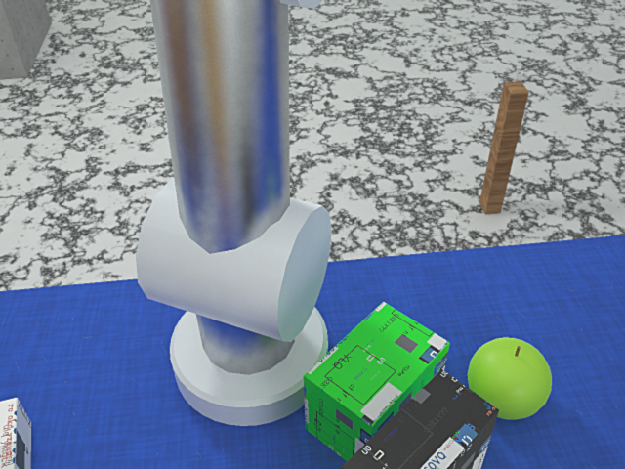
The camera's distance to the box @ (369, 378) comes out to 482 mm.
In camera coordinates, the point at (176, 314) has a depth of 634 mm.
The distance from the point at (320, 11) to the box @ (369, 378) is 2498 mm.
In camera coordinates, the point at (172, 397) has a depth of 562 mm.
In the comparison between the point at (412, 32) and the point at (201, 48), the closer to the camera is the point at (201, 48).
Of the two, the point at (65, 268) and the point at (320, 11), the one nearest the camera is the point at (65, 268).
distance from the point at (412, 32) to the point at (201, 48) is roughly 2366 mm
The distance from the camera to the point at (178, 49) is 365 mm.
